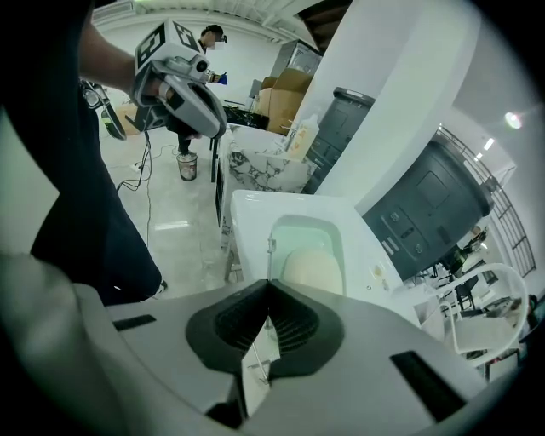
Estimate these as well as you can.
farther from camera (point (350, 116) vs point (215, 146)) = point (215, 146)
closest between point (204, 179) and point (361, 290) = point (361, 290)
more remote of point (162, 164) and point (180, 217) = point (162, 164)
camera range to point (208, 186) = 51 in
